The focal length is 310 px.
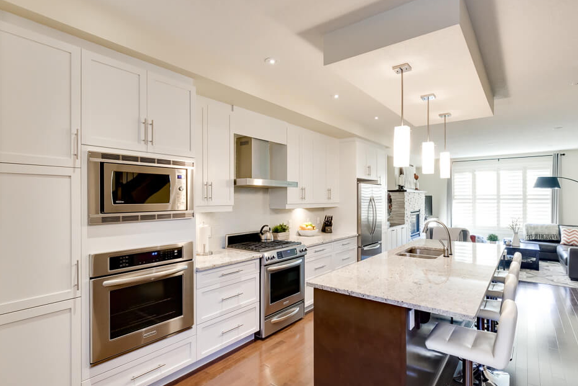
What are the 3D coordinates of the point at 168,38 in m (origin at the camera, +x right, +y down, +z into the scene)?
(-0.87, -1.11, 2.28)

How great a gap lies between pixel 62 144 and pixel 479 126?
5.37 m

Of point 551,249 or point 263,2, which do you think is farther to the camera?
point 551,249

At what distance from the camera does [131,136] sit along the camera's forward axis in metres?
2.16

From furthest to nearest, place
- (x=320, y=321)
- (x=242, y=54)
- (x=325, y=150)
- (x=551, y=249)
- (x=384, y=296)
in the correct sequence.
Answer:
(x=551, y=249) > (x=325, y=150) > (x=242, y=54) > (x=320, y=321) > (x=384, y=296)

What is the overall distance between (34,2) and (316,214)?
402 centimetres

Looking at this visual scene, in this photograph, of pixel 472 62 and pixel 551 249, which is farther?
pixel 551 249

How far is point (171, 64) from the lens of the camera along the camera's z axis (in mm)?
2302

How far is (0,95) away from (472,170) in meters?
9.78

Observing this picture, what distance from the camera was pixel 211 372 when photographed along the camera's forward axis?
8.39ft

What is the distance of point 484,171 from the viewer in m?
8.56

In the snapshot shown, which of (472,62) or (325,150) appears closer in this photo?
(472,62)

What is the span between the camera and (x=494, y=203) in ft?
27.5

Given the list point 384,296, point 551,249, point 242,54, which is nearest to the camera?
point 384,296

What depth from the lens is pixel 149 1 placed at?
6.22 ft

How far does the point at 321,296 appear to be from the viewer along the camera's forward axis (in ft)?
6.82

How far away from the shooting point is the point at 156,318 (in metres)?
2.24

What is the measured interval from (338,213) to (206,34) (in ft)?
11.0

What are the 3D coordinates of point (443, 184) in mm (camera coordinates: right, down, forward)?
(4640, -269, 9172)

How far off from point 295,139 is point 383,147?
2499 millimetres

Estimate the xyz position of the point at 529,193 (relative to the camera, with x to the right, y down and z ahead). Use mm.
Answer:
(6214, 24, 7851)

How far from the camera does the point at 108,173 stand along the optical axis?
79.2 inches

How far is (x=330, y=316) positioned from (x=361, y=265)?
645mm
